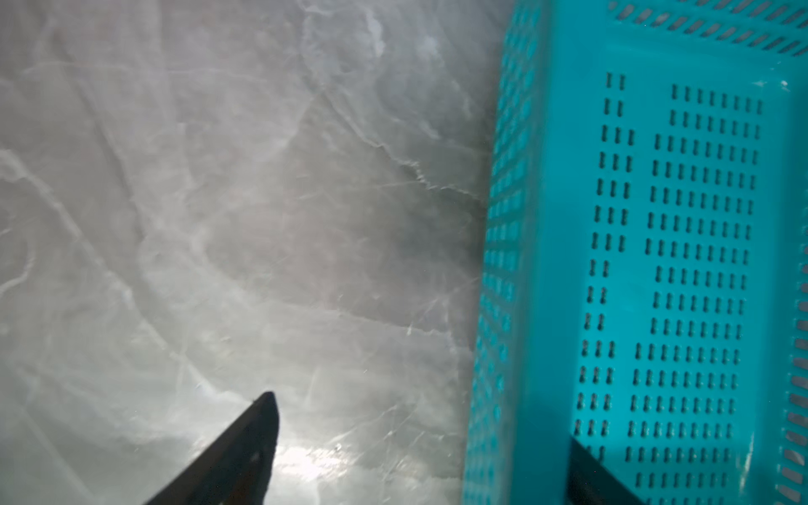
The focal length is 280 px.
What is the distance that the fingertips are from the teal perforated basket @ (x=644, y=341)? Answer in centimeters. 15 cm
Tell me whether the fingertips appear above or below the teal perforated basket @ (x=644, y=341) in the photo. below
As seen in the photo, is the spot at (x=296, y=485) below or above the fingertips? below
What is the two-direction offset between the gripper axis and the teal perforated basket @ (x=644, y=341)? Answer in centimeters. right 14 cm / down 3 cm
